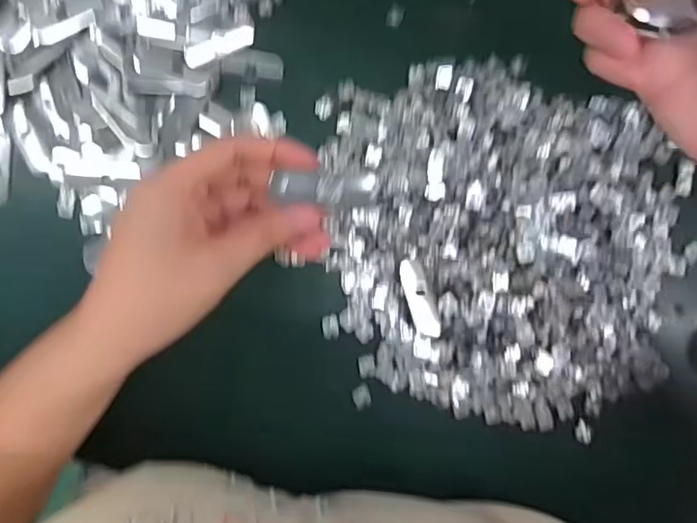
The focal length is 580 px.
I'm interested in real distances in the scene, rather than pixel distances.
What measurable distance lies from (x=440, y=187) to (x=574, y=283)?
0.104 m

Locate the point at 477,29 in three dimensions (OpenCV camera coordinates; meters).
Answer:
(0.087, -0.159, 0.391)

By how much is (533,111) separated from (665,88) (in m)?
0.136

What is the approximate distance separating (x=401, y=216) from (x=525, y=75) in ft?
0.418

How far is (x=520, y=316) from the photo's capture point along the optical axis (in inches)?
15.72

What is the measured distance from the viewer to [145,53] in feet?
1.152

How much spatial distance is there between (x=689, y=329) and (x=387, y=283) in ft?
0.665

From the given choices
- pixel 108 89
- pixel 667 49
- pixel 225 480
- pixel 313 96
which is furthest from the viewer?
pixel 313 96

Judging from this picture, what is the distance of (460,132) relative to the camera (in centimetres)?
39.4

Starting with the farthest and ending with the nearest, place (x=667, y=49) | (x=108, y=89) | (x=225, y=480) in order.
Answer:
(x=108, y=89) → (x=225, y=480) → (x=667, y=49)

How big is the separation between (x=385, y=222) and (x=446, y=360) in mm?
98

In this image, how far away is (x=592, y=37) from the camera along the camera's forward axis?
0.247 metres

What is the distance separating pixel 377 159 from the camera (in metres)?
0.387

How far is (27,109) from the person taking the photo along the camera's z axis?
1.153ft

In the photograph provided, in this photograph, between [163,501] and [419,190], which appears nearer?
[163,501]

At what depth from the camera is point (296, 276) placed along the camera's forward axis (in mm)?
385

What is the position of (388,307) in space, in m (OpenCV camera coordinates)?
(0.024, 0.028, 0.395)

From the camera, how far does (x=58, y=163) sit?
0.354m

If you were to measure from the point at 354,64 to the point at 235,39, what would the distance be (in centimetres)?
8.3

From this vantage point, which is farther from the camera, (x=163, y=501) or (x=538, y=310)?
(x=538, y=310)

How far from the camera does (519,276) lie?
1.312 feet

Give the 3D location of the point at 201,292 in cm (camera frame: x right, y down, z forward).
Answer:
(-6.5, 1.3, 25.0)
